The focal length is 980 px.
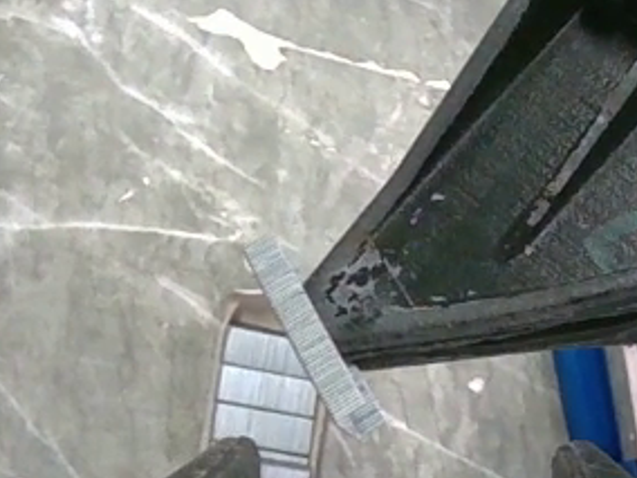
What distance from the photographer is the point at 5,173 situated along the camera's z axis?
1.087 ft

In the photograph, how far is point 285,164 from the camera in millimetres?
361

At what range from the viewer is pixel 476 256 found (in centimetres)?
15.4

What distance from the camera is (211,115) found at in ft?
1.174

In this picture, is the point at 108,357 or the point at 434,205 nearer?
the point at 434,205

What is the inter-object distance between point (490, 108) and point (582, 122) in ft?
0.051

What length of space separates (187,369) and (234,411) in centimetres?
2.2

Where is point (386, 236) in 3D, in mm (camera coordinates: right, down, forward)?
(12, 0, 161)

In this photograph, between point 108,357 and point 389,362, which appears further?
point 108,357

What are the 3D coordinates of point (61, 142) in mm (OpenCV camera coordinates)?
(-83, -31, 339)

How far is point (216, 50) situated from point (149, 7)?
0.087 feet

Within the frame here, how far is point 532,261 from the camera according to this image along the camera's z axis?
0.151 meters

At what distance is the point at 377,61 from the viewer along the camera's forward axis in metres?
0.384

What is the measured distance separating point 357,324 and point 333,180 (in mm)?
210

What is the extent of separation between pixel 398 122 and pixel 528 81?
218mm

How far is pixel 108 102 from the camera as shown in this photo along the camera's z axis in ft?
1.142

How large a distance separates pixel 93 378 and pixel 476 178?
0.197 m

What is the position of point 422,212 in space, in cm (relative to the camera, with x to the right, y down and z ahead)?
(1.7, -0.4, 16.0)

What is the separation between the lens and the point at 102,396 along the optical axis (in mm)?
319

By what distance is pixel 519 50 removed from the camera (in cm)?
16.0
